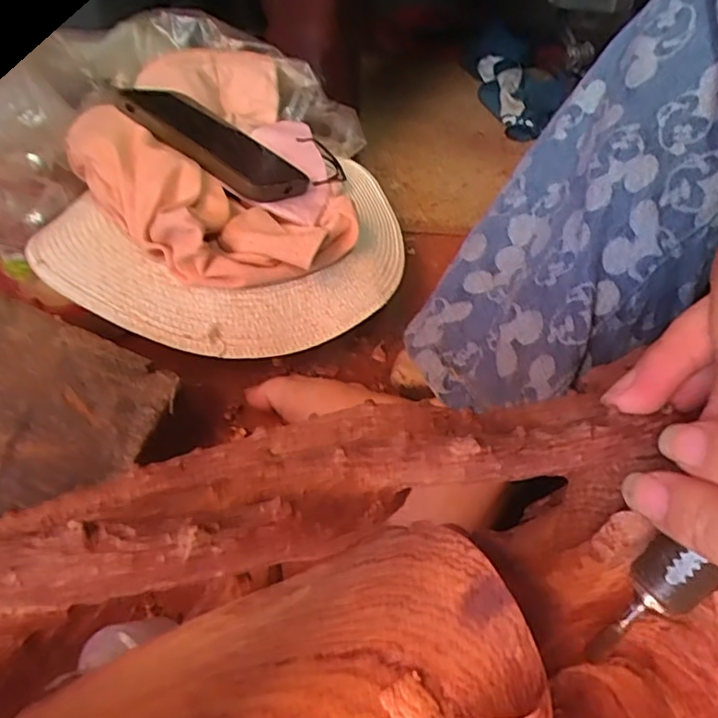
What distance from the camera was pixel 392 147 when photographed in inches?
31.08

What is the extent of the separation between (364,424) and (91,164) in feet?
1.23

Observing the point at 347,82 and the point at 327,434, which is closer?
the point at 327,434

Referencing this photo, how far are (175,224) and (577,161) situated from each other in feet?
0.86

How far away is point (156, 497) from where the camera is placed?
151mm

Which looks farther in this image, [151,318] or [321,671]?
[151,318]

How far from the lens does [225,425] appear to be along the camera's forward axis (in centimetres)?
44.9

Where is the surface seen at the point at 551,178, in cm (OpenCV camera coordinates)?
(12.5, -11.8, 40.0)

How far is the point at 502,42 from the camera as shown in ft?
3.29

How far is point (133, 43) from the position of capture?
1.975 feet

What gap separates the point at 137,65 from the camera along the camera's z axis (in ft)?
2.02

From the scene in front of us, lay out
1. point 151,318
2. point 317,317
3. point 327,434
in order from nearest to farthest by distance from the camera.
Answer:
point 327,434 < point 151,318 < point 317,317

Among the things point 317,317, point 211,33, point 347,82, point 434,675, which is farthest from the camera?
point 347,82

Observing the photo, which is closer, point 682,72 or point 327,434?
point 327,434

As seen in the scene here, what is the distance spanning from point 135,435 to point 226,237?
155 millimetres

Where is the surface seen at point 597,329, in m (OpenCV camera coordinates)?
(0.135, -0.017, 0.348)

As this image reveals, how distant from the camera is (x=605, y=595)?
180 mm

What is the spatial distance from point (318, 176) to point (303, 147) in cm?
3.1

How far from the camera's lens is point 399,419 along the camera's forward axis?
17.2 centimetres

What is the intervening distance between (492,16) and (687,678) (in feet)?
3.72

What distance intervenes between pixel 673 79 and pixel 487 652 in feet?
1.13

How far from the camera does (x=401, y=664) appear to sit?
0.435 ft

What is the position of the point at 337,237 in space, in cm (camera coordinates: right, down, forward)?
(-1.7, -9.4, 47.7)
